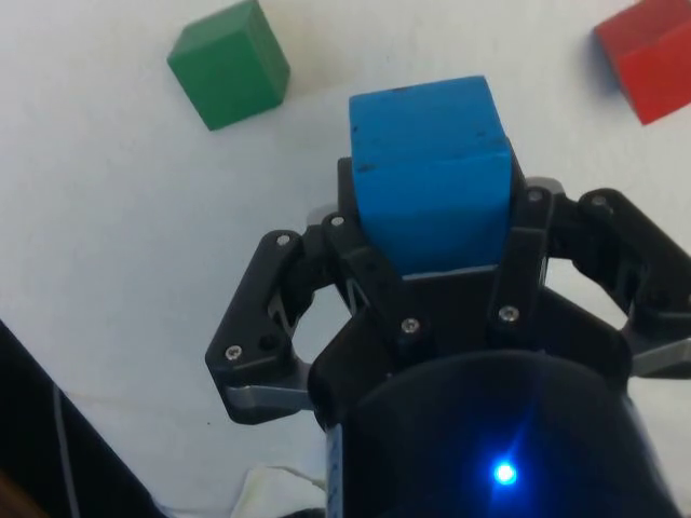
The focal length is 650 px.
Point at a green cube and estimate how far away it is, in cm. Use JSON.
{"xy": [228, 65], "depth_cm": 37.1}
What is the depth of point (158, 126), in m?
0.457
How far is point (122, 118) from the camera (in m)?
0.454
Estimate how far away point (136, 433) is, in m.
0.704
